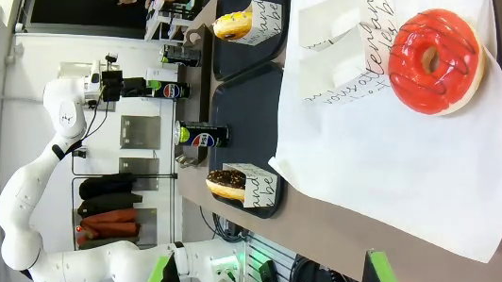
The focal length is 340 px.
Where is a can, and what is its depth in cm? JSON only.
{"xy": [190, 133], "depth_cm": 70.3}
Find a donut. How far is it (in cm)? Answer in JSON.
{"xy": [437, 53], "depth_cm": 24.9}
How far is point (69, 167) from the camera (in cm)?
323.0
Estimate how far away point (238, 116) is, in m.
0.70
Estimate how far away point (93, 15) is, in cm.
320.1
